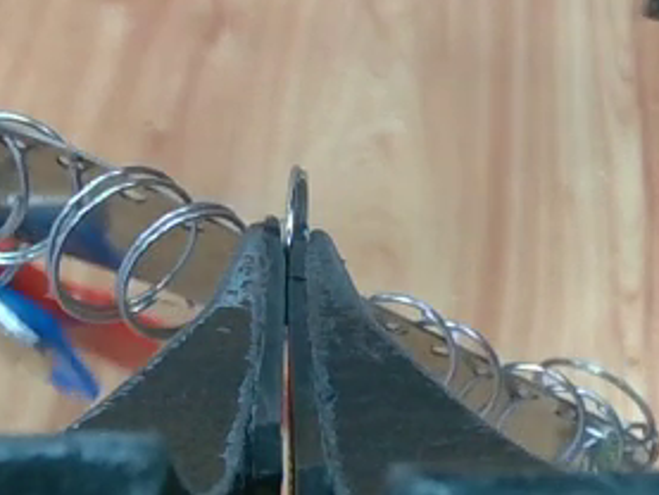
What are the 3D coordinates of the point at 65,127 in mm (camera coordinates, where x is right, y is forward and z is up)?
(-109, 417, 50)

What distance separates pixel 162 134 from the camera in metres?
0.414

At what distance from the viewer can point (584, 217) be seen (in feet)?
1.291

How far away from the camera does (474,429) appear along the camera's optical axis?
8.3cm

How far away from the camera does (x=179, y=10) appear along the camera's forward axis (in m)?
0.442

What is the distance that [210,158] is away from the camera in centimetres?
40.9

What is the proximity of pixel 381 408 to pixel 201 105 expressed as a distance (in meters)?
0.346

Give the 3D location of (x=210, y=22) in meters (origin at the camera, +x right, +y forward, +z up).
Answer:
(-0.052, 0.439, 0.098)

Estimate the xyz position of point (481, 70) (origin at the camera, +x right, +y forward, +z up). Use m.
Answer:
(0.063, 0.424, 0.074)

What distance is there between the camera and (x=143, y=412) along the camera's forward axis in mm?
85

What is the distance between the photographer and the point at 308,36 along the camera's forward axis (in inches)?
17.09

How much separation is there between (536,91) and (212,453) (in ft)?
1.196

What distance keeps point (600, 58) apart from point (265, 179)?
0.490ft

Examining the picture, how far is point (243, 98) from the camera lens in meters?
0.421

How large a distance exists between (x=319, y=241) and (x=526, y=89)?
29.9cm

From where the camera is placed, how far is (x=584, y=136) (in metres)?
0.408

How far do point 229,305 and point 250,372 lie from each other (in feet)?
0.062
